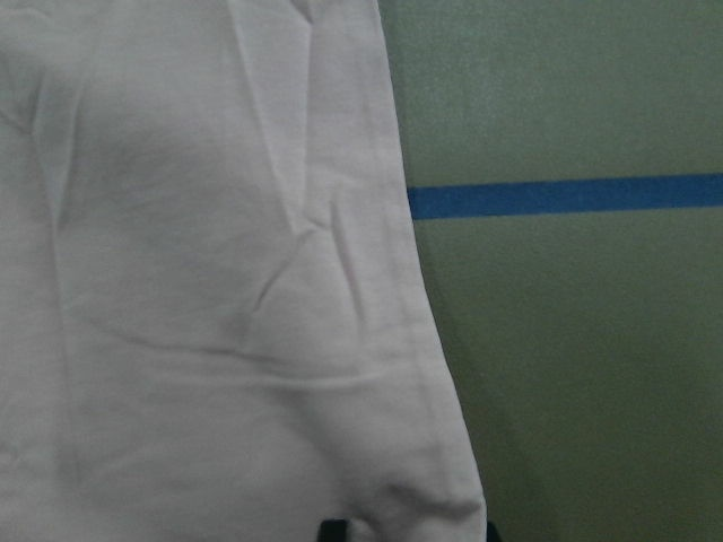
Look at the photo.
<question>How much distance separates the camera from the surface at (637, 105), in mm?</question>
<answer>158 millimeters</answer>
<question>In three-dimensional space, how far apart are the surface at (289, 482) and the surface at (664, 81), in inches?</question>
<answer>6.4 inches</answer>
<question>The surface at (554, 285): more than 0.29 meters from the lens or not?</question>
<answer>no</answer>
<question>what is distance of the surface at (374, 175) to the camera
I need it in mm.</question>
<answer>156 millimeters</answer>
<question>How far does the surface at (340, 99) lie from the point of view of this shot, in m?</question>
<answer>0.158 meters</answer>
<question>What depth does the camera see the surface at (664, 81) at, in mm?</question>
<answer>159 millimeters</answer>
